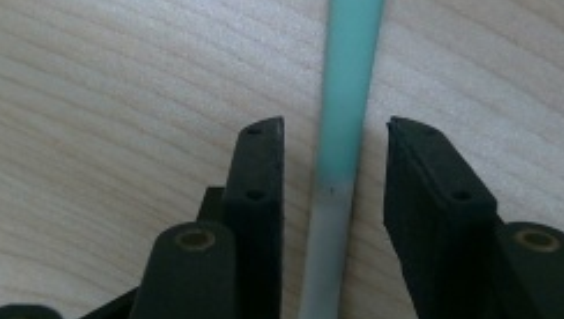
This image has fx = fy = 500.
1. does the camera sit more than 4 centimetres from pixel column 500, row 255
Yes
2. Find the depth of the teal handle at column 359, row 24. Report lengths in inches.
4.6 inches
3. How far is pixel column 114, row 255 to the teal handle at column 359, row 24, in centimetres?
8.1 centimetres
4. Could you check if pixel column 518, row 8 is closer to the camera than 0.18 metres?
Yes
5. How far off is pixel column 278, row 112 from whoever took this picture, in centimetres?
12.2 centimetres
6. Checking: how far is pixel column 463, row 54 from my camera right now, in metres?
0.119 metres
